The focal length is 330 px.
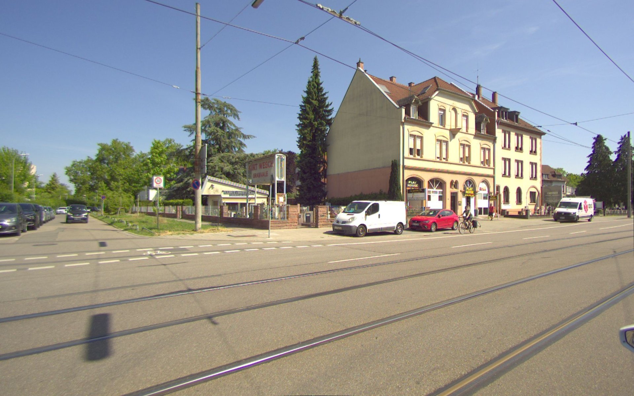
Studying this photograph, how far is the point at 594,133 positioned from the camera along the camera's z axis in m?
72.0

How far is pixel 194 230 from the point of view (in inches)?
658

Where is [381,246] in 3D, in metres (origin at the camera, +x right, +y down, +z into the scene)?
(2.26, 1.61, 11.89)

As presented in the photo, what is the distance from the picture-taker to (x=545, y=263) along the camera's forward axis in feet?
27.1

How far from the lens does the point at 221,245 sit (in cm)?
1177

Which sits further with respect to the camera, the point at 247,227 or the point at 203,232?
the point at 247,227

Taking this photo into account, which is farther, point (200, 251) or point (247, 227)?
point (247, 227)

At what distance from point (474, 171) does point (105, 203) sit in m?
54.2

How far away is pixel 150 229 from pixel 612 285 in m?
17.6

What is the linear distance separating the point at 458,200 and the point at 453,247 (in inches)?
1050

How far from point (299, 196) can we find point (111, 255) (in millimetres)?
31606

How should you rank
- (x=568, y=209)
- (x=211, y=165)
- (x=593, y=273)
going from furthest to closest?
(x=211, y=165)
(x=568, y=209)
(x=593, y=273)

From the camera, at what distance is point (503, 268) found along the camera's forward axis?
7685 millimetres

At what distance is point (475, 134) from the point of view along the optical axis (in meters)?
37.4

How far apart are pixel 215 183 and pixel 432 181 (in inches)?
887

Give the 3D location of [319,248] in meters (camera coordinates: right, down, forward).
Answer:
(0.01, 1.61, 11.15)

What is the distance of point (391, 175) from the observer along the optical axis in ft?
98.0

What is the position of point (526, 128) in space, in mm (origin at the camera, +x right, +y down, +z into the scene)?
(27983, -9265, 43865)

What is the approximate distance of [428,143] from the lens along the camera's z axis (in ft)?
108

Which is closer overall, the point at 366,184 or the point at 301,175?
the point at 366,184

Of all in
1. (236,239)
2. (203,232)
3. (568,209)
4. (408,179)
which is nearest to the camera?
(236,239)

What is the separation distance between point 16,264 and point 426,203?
31237 millimetres

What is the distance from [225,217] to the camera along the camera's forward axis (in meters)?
24.7
